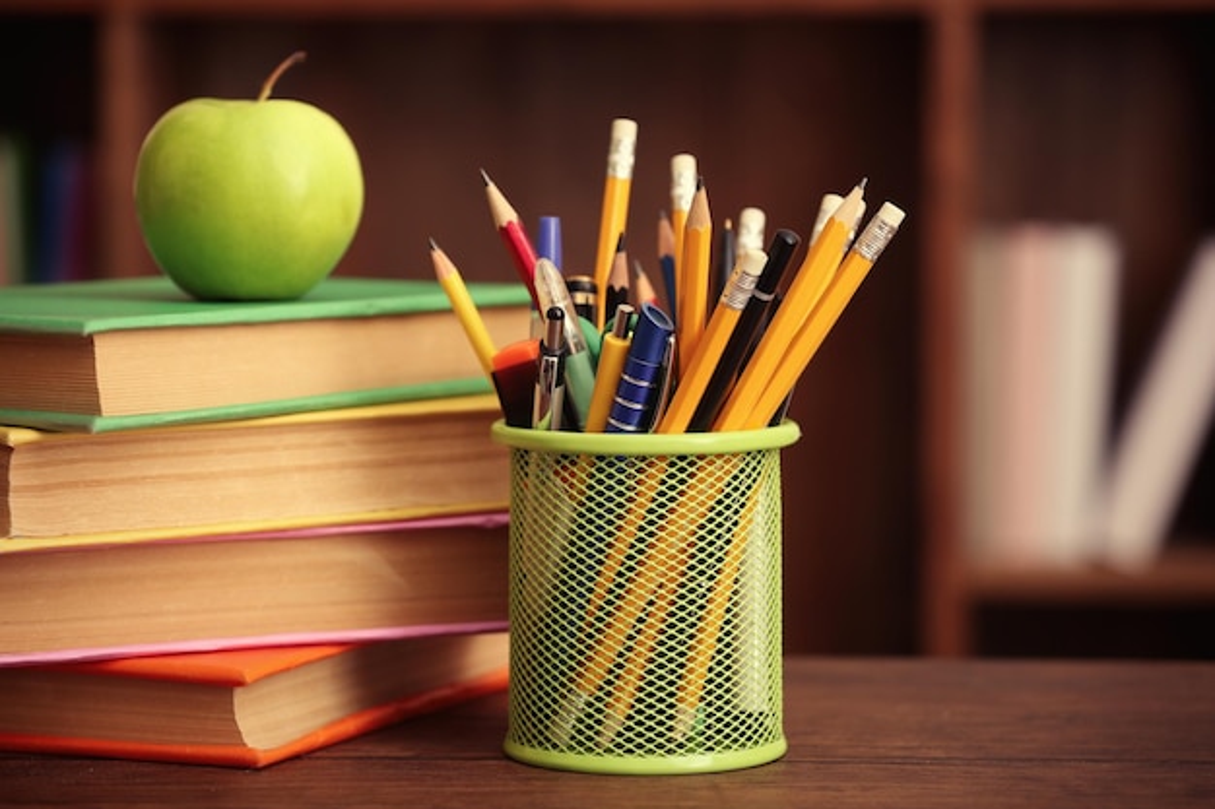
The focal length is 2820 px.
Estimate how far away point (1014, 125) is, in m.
1.875
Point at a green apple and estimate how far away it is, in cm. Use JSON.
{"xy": [249, 194], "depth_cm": 93.9}
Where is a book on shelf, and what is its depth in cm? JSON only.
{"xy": [1037, 388], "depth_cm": 171.1}
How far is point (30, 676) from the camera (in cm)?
90.0
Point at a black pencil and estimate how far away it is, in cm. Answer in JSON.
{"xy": [746, 330], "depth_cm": 84.0}
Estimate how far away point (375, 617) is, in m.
0.920
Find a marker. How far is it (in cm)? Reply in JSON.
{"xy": [573, 340], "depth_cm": 85.7}
